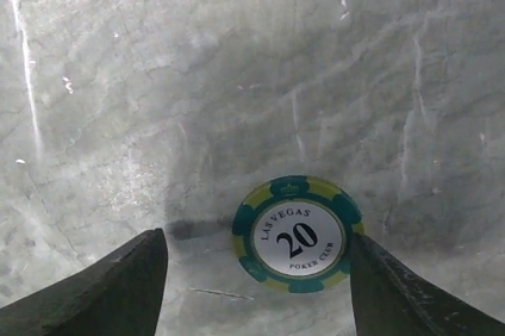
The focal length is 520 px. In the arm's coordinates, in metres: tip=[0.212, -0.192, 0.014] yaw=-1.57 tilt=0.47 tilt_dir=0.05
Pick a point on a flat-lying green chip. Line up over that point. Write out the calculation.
Flat-lying green chip: at (297, 235)
Where the gripper would land: (257, 235)
Gap right in the image ≈ 0.012 m
Gap up in the image ≈ 0.001 m
Image right, in the arm's axes = (cos(yaw), sin(yaw)) = (cos(-1.57), sin(-1.57)) = (0.001, -1.000)
Image up, in the arm's axes = (-sin(yaw), cos(yaw)) = (1.000, 0.001)
Move = gap right × image right + gap up × image up = 0.012 × (0.001, -1.000) + 0.001 × (1.000, 0.001) = (0.001, -0.012) m
Target = tip + move = (0.212, -0.192) + (0.001, -0.012) = (0.213, -0.204) m
Distance to move = √(0.001² + (-0.012)²) = 0.012 m
Lined up before moving (within 0.02 m)? 0.012 < 0.02, so yes
